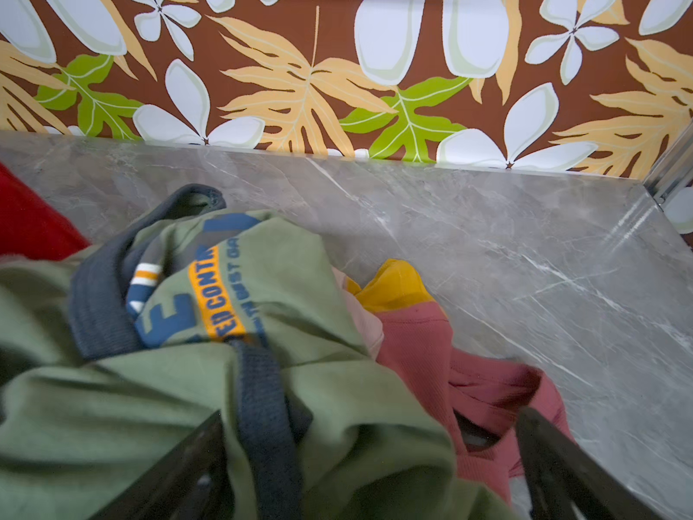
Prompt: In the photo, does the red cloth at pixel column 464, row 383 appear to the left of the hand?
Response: no

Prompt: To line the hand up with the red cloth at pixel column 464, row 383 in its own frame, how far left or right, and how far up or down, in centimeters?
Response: right by 8 centimeters and down by 11 centimeters

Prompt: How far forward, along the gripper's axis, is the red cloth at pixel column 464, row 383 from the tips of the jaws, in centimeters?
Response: approx. 11 centimeters

